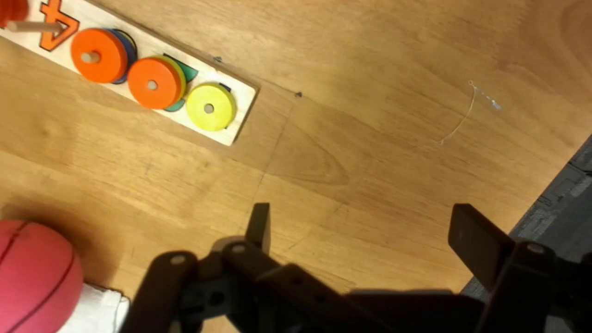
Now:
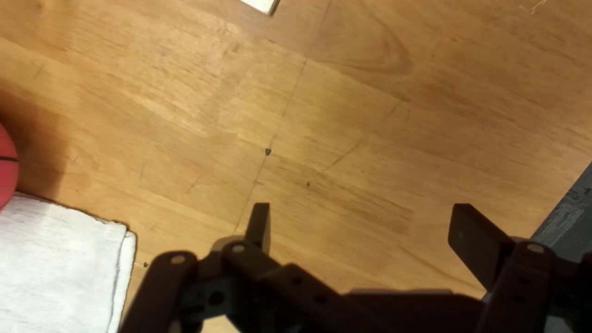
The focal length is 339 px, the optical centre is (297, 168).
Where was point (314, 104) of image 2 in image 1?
[272, 205]
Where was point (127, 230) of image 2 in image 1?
[122, 296]
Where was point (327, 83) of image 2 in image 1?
[281, 190]
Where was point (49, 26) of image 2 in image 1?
[53, 147]
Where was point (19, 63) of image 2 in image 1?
[28, 173]
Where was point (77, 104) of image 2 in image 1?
[77, 203]
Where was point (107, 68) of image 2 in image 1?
[102, 178]
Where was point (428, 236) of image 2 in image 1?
hidden
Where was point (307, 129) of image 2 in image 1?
hidden
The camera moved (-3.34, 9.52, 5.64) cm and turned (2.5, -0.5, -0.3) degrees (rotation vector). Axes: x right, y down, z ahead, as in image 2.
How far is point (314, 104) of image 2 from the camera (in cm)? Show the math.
Same point in image 1: (272, 205)
Lens distortion: small
Corrected for the turn = (272, 205) rotated by (-2.5, 0.5, 0.3) degrees = (275, 220)
Shift in y = 220 - 104 = 116 px
Pixels from centre = 220 - 168 = 52 px
Depth = (focal length * move down - pixels from centre * move ahead) / shift = (339 * 9.52 - 52 * 5.64) / 116 = (3227.28 - 293.28) / 116 = 2934 / 116 = 25.3 cm
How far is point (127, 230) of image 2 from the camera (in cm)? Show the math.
Same point in image 1: (122, 296)
Lens distortion: small
Corrected for the turn = (122, 296) rotated by (-2.5, 0.5, 0.3) degrees = (122, 312)
Shift in y = 312 - 230 = 82 px
Pixels from centre = 312 - 168 = 144 px
Depth = (focal length * move down - pixels from centre * move ahead) / shift = (339 * 9.52 - 144 * 5.64) / 82 = (3227.28 - 812.16) / 82 = 2415.12 / 82 = 29.5 cm
